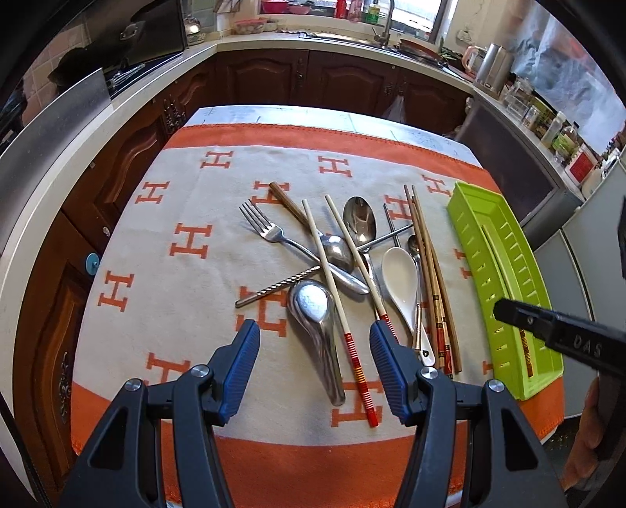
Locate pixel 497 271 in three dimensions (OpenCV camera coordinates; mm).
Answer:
(212, 7, 214)

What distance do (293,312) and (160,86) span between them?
1.851 ft

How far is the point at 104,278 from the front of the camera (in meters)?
0.205

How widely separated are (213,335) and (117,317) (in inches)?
4.57

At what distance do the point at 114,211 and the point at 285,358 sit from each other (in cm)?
41.6

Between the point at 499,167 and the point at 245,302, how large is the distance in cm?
96.9

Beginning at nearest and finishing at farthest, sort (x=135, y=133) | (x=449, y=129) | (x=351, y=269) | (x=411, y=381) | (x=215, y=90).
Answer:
(x=411, y=381), (x=351, y=269), (x=135, y=133), (x=215, y=90), (x=449, y=129)

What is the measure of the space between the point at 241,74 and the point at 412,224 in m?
0.898

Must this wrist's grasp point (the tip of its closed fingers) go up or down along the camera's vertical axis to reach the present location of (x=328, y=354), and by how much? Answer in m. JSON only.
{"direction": "down", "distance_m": 0.037}

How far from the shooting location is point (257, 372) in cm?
18.8

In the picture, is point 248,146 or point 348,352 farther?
point 248,146

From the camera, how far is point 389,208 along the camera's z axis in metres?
0.301

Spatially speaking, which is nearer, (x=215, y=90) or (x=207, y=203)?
(x=207, y=203)

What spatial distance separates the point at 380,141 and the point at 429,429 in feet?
1.461

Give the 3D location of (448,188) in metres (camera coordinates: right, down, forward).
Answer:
(0.233, -0.132, 0.348)

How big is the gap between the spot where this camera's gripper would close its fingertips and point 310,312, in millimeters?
67

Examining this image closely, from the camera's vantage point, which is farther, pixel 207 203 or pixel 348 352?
pixel 207 203

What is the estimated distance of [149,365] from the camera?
17.4 centimetres

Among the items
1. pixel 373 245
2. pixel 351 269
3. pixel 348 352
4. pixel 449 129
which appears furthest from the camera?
pixel 449 129

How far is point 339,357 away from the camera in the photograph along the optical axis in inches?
8.00

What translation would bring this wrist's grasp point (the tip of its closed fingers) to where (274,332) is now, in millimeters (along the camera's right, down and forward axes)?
(-33, 26, 77)

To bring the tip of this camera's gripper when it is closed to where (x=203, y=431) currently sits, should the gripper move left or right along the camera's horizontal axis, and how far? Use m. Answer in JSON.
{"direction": "left", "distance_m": 0.029}

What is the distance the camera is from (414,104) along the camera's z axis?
803 mm

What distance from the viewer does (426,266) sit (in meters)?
0.248

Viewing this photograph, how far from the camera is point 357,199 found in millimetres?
266

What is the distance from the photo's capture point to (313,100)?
2.684ft

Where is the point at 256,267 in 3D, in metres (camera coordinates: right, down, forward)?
(-0.055, 0.003, 0.237)
